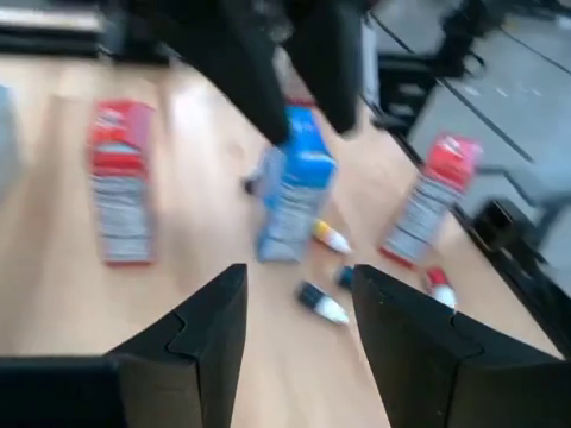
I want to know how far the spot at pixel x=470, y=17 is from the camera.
730 mm.
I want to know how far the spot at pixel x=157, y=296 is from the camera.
321 mm.
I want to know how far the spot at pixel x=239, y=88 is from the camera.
157 mm.
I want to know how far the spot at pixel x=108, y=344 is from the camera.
283 mm.
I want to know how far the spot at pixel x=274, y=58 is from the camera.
153 mm.
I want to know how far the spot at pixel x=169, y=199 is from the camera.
406 mm.
